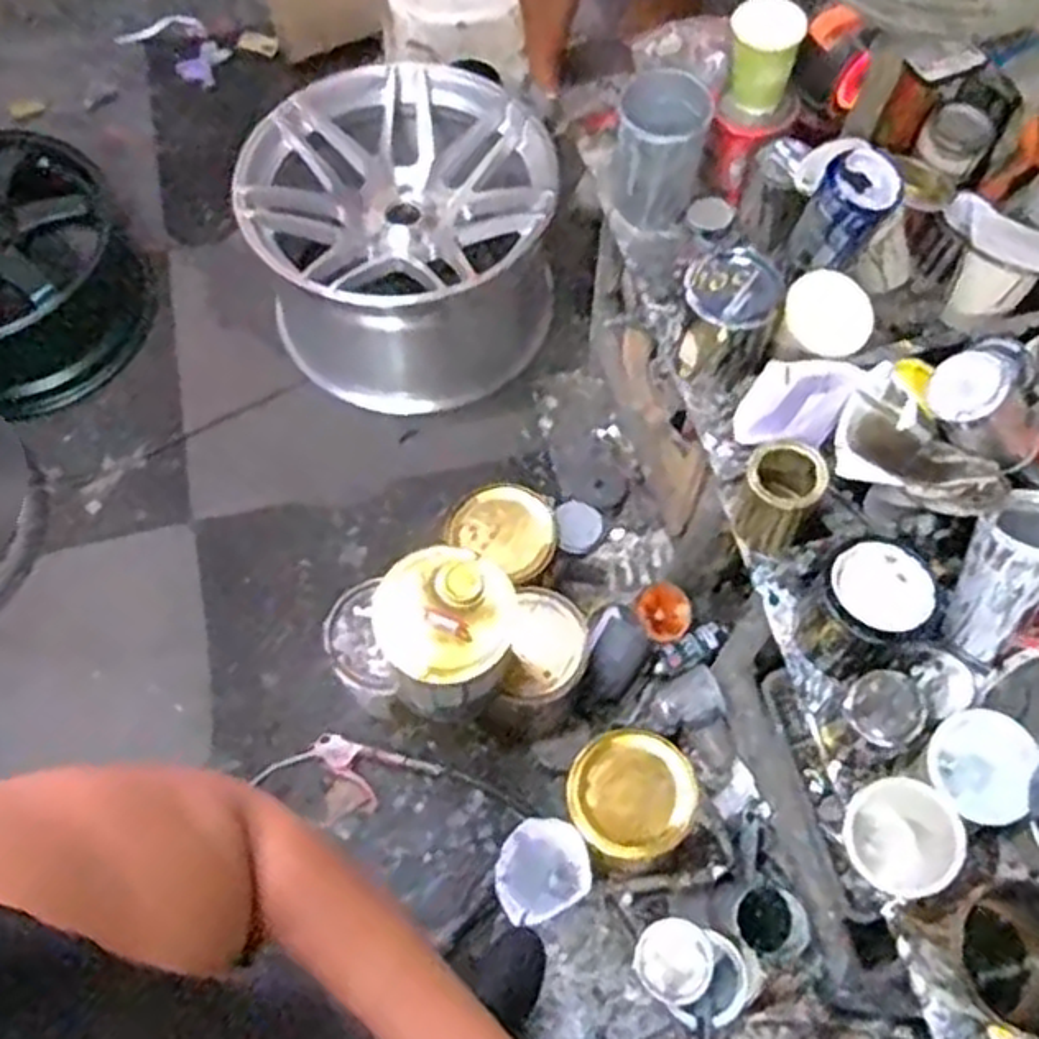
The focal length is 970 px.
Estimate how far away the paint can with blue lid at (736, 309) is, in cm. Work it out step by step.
Edges: (728, 247), (728, 388)
Actual span ~ 15.0 cm
Apparent span = 388 - 247 = 141 px
Distance = focal length * actual span / apparent span = 970 * 15.0 / 141 = 103.2 cm
